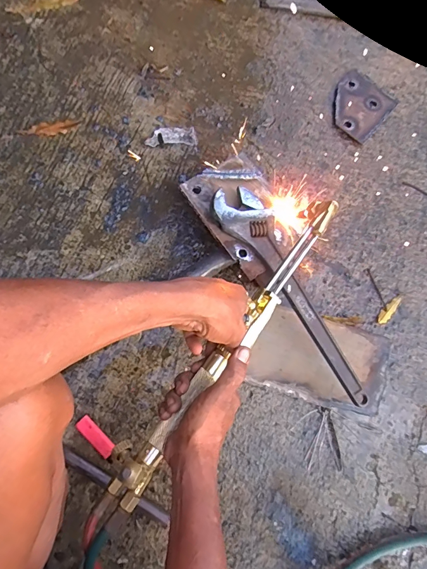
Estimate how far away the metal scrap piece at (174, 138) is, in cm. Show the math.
Edges: (145, 140), (197, 139)
True size: about 9.6 cm
Size in pixels = sqrt((197 - 145)^2 + (140 - 139)^2) = 52 px
Focal length: about 380 px
Distance from the camera = focal length * true size / size in pixels = 380 * 9.6 / 52 = 70.2 cm
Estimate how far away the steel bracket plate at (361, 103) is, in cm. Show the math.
Edges: (337, 83), (384, 120)
True size: about 11.5 cm
Size in pixels = sqrt((384 - 337)^2 + (120 - 83)^2) = 60 px
Distance from the camera = focal length * true size / size in pixels = 380 * 11.5 / 60 = 72.8 cm
